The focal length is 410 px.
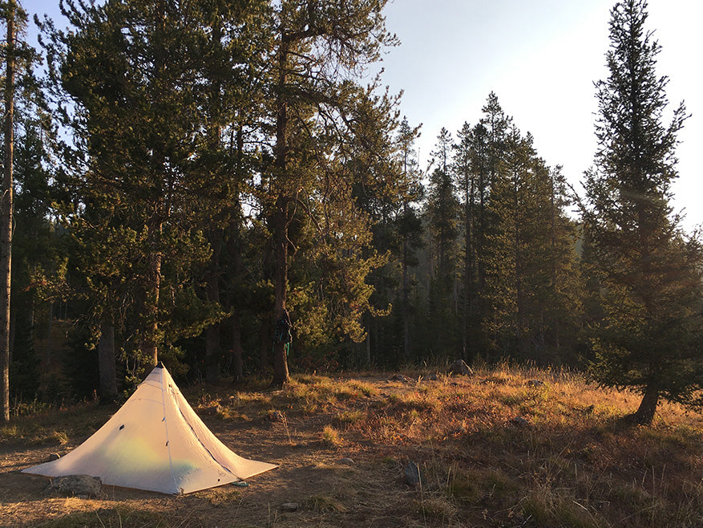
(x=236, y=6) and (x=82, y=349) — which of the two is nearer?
(x=236, y=6)

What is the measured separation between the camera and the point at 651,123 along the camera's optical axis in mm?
10611

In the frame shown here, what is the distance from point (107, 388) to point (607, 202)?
16.2 metres

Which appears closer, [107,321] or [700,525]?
[700,525]

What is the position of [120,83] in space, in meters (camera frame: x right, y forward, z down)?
(-5.35, 9.37, -4.17)

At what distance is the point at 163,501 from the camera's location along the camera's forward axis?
5416 mm

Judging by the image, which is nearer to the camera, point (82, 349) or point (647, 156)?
point (647, 156)

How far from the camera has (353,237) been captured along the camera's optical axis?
40.9 feet

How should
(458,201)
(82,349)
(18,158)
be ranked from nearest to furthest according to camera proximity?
(18,158), (82,349), (458,201)

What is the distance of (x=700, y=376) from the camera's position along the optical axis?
9.45m

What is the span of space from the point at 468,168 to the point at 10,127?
27918 millimetres

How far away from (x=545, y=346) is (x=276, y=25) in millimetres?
28272

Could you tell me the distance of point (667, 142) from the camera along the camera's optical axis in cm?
1042

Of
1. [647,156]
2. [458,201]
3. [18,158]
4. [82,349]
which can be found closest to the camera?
[647,156]

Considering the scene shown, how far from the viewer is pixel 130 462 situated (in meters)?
5.94

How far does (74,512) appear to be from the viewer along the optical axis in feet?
15.4

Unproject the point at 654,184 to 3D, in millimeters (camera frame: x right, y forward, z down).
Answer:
(7496, 10479, -1950)

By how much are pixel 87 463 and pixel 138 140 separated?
5.81m

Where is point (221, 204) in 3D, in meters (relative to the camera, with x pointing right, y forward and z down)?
(-2.95, 9.23, -1.35)

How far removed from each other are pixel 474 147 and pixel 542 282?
11193mm

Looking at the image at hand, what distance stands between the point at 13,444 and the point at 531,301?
2835 centimetres

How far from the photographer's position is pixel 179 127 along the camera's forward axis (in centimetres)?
803

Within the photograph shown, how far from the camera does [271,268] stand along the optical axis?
14874 millimetres
